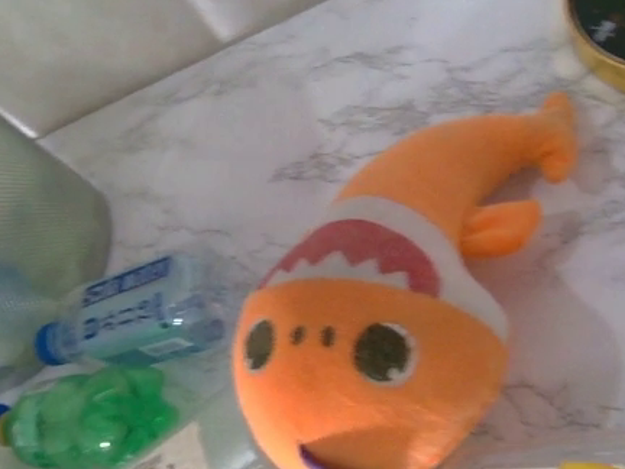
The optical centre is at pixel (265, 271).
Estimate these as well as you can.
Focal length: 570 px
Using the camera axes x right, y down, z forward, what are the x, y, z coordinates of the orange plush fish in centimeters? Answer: [4.4, 2.6, 21.3]
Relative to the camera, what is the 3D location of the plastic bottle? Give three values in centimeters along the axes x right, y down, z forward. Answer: [-8.3, 2.5, 34.6]
